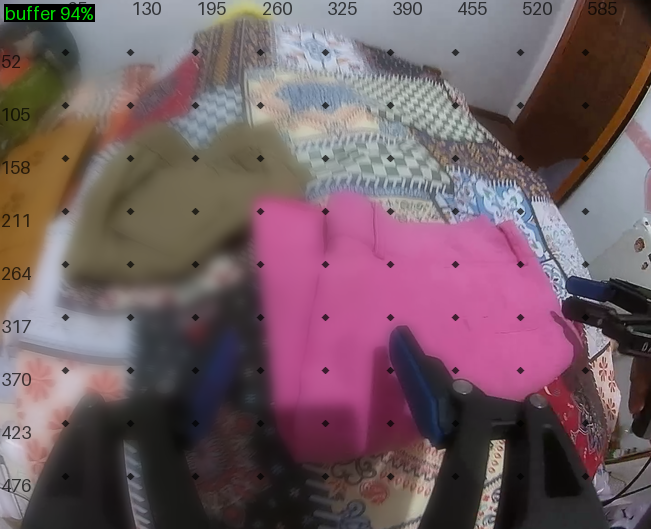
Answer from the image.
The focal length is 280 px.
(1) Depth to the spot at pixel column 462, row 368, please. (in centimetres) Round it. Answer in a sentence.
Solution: The spot at pixel column 462, row 368 is at a depth of 14 centimeters.
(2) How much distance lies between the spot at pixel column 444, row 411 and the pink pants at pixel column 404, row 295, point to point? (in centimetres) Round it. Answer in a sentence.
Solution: The estimated distance from the pink pants at pixel column 404, row 295 to the spot at pixel column 444, row 411 is 10 centimeters.
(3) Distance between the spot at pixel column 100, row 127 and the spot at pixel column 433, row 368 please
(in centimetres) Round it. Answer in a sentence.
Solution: The segment joining the spot at pixel column 100, row 127 and the spot at pixel column 433, row 368 has a length of 81 centimeters.
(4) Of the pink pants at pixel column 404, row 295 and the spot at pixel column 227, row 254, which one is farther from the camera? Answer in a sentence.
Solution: Given the spot at pixel column 227, row 254 and the pink pants at pixel column 404, row 295, the farther one from the lens is the spot at pixel column 227, row 254.
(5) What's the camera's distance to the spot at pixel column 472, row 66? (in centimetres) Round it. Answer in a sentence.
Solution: The distance between the camera and the spot at pixel column 472, row 66 comes out to 136 centimeters.
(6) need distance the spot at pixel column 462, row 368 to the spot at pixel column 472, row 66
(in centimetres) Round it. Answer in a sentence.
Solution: The vector from the spot at pixel column 462, row 368 to the spot at pixel column 472, row 66 has a length of 208 centimeters.
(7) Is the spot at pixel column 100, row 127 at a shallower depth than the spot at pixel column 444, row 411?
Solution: no
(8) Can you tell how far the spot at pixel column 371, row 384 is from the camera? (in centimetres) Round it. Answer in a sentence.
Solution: From where the picture was taken, the spot at pixel column 371, row 384 is about 13 centimeters away.
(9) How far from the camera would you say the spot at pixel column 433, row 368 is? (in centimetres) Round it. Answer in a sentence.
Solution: The spot at pixel column 433, row 368 appears at a camera distance of 9 centimeters.
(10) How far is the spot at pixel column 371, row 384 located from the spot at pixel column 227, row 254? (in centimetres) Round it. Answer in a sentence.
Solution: The 3D distance between the spot at pixel column 371, row 384 and the spot at pixel column 227, row 254 comes to 16 centimeters.
